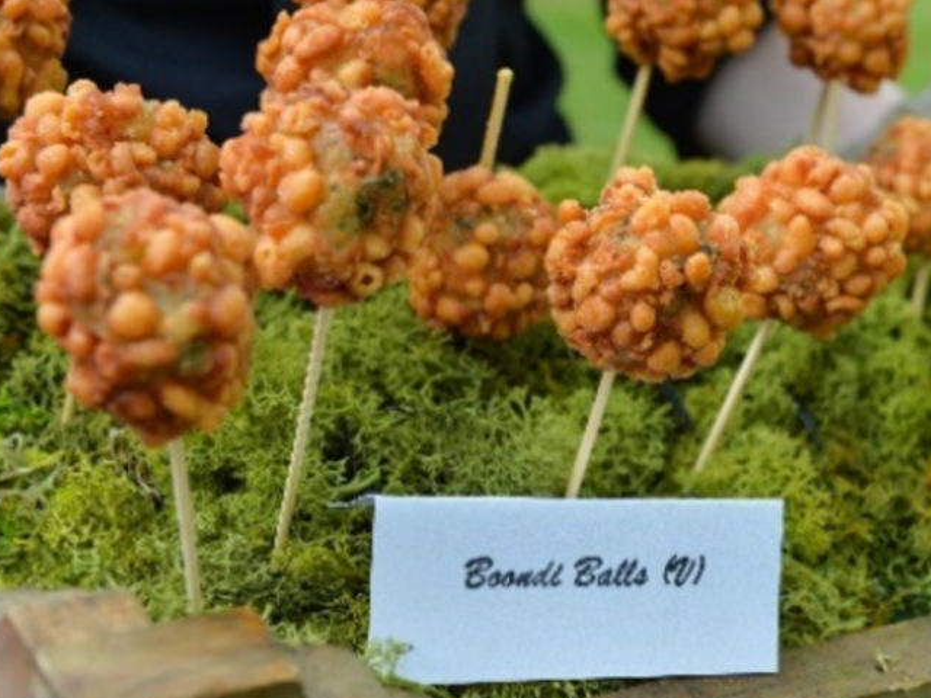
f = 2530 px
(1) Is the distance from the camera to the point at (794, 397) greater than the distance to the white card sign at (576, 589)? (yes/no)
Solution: yes
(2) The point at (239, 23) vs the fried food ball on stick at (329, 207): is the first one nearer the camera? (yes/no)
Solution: no
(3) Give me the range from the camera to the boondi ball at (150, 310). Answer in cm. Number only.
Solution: 40.4
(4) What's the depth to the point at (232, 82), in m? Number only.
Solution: 0.615
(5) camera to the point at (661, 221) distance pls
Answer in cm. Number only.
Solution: 46.4
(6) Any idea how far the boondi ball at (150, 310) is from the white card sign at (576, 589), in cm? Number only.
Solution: 12.0
